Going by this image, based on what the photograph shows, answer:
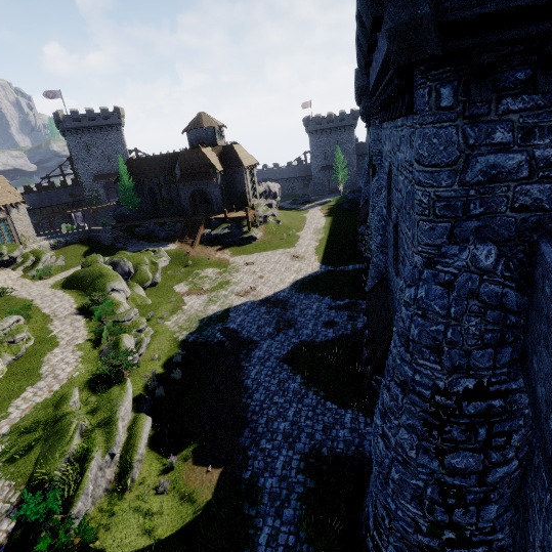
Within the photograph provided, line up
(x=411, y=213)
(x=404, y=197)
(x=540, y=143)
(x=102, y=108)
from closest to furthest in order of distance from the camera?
1. (x=540, y=143)
2. (x=411, y=213)
3. (x=404, y=197)
4. (x=102, y=108)

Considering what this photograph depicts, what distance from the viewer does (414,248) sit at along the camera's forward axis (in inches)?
305

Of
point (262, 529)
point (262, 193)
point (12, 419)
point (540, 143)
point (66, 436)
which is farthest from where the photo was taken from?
point (262, 193)

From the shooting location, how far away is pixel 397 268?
36.3 feet

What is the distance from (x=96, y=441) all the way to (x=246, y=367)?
9.16 m

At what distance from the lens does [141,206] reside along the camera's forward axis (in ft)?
169

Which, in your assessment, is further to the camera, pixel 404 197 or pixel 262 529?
pixel 262 529

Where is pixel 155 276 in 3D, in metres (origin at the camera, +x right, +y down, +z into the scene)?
(-12.63, -0.08, 33.90)

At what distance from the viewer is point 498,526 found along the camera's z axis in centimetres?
847

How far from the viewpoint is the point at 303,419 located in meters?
16.5

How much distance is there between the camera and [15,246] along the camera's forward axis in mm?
33715

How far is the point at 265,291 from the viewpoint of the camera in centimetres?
2990

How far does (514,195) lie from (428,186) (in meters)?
1.54

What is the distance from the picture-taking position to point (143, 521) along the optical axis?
12.2 m

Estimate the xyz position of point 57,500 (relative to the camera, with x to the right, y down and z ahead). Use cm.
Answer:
(-720, 736, 1101)

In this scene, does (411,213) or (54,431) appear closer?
(411,213)

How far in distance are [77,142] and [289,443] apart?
2583 inches

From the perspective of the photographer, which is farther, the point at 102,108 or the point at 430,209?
the point at 102,108

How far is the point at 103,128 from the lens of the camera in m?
60.0

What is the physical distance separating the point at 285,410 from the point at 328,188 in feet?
215

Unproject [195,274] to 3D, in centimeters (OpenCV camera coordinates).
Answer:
(-892, -20, 3585)

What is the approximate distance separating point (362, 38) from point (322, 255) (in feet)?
91.3

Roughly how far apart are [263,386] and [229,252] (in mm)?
24442
